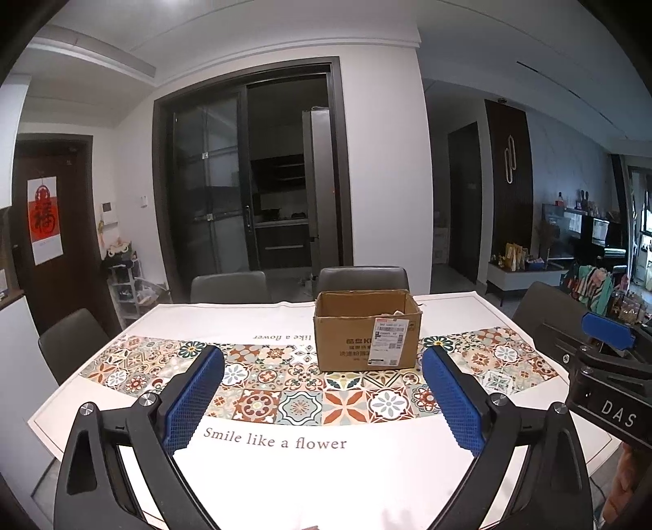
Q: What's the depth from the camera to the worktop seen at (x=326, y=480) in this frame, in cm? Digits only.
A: 29.5
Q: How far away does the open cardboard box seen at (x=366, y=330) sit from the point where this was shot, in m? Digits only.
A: 0.516
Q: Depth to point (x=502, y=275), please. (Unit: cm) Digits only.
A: 213.1
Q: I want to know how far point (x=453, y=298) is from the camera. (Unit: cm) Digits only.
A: 89.4
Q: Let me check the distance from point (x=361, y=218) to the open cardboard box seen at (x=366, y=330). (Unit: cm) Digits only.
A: 125.1
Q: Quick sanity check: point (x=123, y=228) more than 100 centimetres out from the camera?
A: Yep
